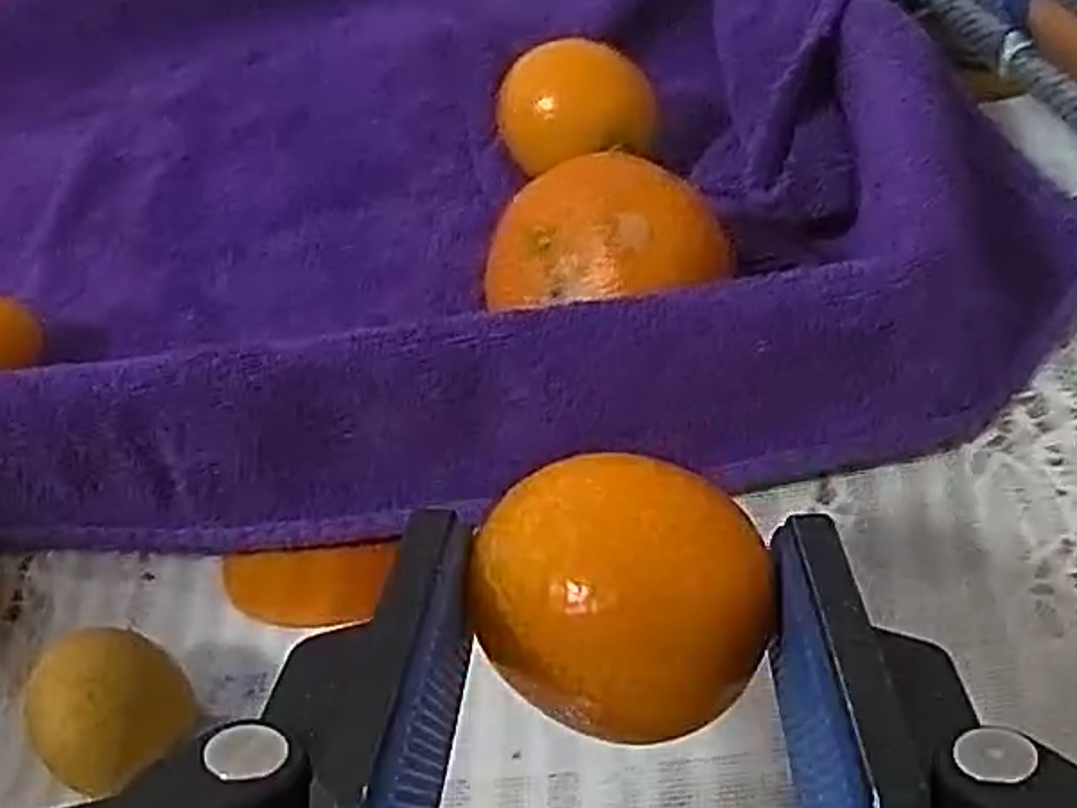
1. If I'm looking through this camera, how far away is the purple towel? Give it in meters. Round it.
The purple towel sits about 0.28 m away.
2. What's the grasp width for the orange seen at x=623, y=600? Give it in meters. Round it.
It's about 0.03 m across.
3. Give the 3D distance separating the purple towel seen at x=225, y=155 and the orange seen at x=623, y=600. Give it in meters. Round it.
0.22 m
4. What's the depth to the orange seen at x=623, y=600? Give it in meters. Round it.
Approximately 0.10 m.
